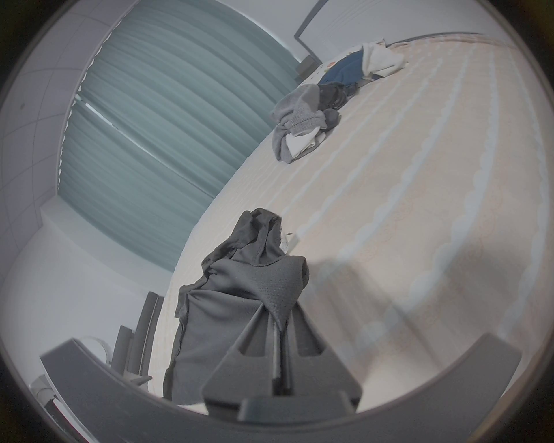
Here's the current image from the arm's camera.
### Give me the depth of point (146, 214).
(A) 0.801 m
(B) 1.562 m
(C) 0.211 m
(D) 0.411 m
(B) 1.562 m

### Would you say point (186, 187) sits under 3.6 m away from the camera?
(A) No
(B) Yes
(B) Yes

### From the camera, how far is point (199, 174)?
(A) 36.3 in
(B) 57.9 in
(B) 57.9 in

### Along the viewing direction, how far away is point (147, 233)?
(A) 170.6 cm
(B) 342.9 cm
(A) 170.6 cm

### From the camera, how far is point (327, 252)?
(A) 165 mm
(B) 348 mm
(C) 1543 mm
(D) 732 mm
(A) 165 mm

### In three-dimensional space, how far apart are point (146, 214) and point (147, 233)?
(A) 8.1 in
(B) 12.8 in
(B) 12.8 in

